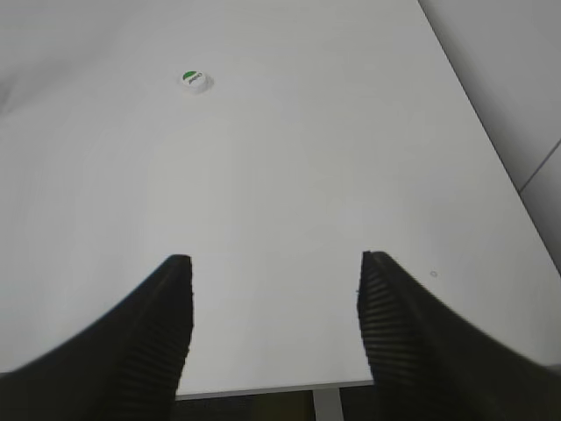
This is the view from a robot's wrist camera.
- Tell me the distance from the viewpoint to the cap seen at 194,80.
- 51.0 cm
- Camera distance of the spot at 547,197?
- 41.1 cm
- Estimate the camera's range to the spot at 81,226.
- 38.9 cm
- Quick one: the spot at 209,280 or the spot at 365,150, which is farther out from the camera?
- the spot at 365,150
- Tell me if the spot at 315,42 is farther away than the spot at 372,279. True or false?
- true
- Is the separation between the spot at 12,269 and the camera under 49 cm? True or false?
- true
- Distance between the spot at 365,150 and the cap seen at 194,80 please
- 22.3 cm
